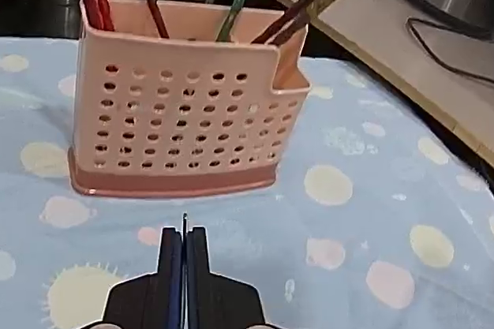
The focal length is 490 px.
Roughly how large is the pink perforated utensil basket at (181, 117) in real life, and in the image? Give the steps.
True size ≈ 16.0 cm
Edges: (182, 196), (200, 4)
Apparent size = √((200 - 182)² + (196 - 4)²) = 193 px
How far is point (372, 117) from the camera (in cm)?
57.7
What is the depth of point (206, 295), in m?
0.09
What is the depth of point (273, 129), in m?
0.40
